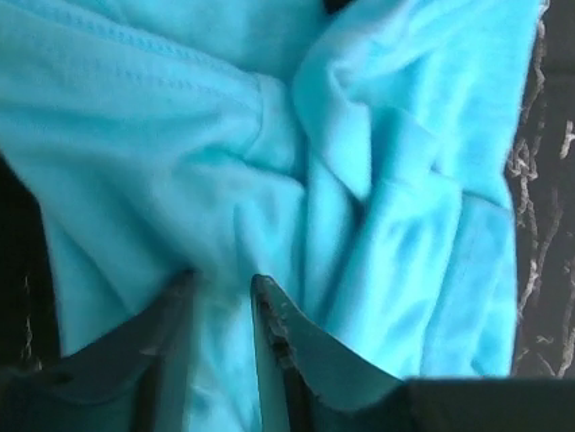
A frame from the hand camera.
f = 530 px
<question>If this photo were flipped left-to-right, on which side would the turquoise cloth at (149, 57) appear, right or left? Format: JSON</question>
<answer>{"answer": "right"}</answer>
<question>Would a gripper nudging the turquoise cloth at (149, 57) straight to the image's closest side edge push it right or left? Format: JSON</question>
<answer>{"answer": "left"}</answer>
